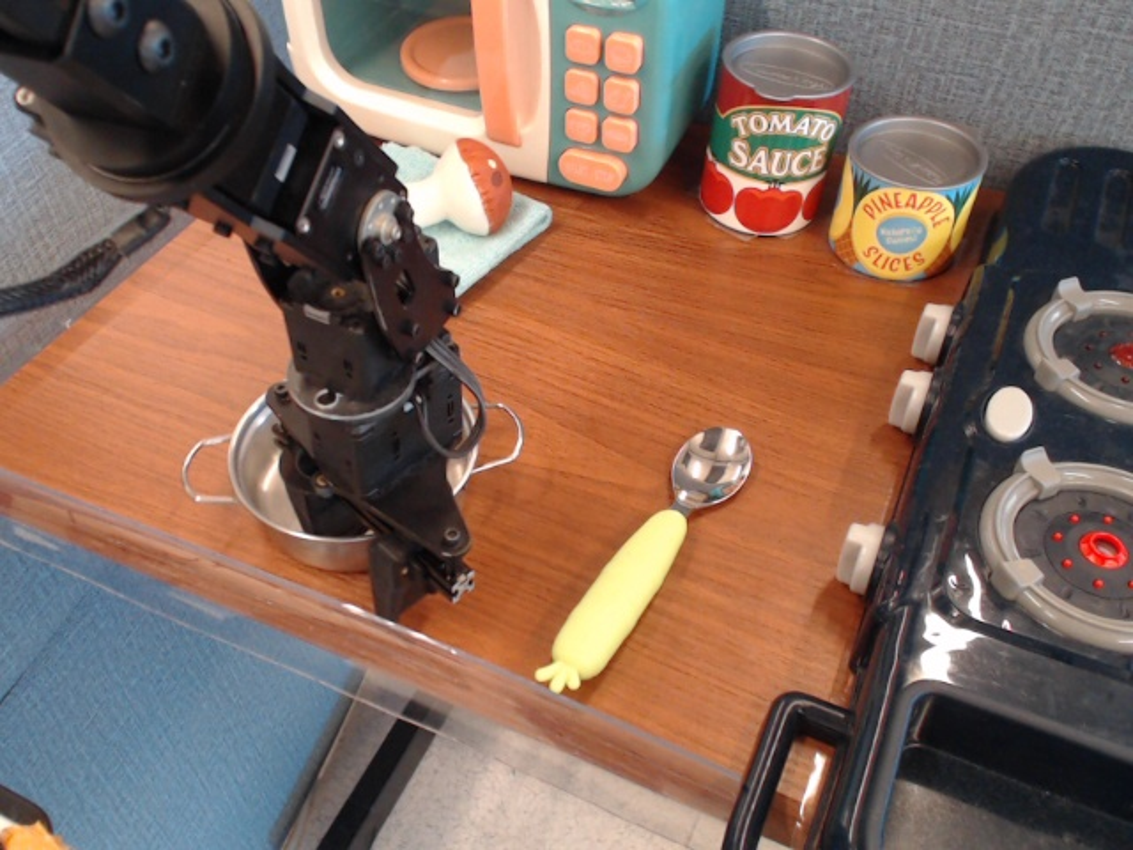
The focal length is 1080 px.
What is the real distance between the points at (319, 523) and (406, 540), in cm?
5.9
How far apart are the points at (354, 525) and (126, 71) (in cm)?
25.9
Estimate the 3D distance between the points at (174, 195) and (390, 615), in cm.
21.4
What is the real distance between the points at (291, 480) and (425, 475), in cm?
5.7
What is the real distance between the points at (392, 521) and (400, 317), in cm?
7.9
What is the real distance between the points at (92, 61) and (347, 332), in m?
0.13
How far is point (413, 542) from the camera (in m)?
0.36
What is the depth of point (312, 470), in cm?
39.1
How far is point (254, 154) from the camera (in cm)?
23.6
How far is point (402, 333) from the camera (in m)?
0.31
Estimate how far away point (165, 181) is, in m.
0.21
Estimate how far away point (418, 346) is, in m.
0.33
